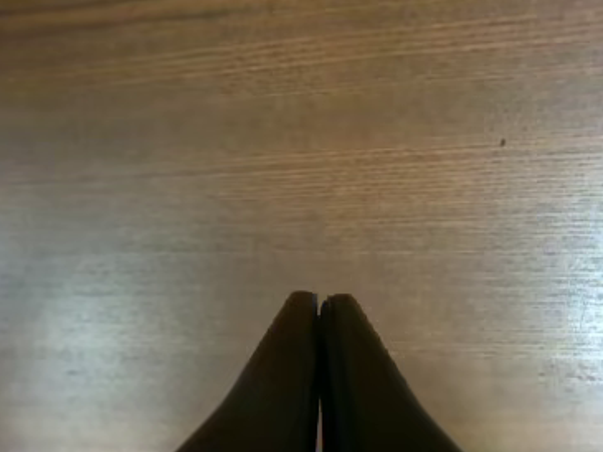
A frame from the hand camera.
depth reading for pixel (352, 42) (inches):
8.6
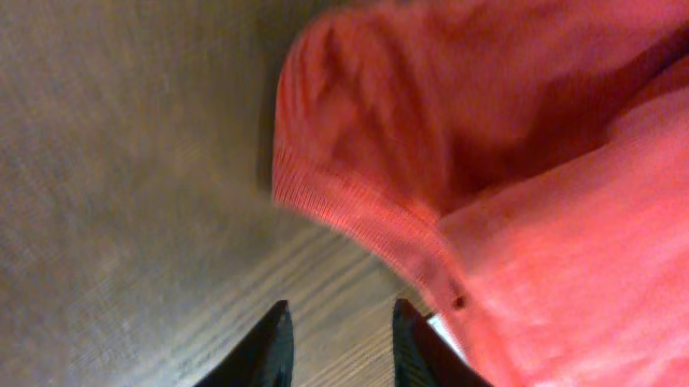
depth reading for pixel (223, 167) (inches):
4.5
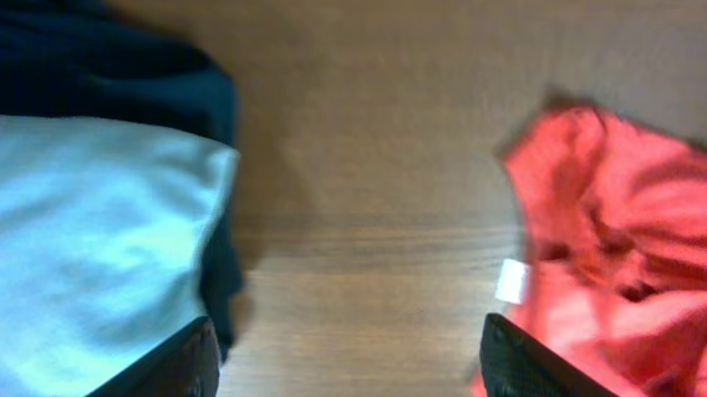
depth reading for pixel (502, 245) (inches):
11.6
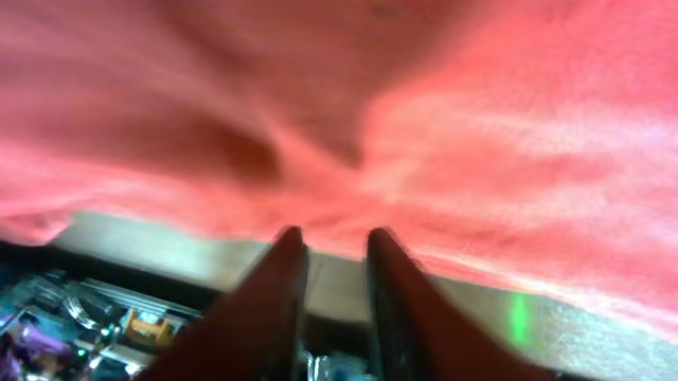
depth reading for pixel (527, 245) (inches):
5.2
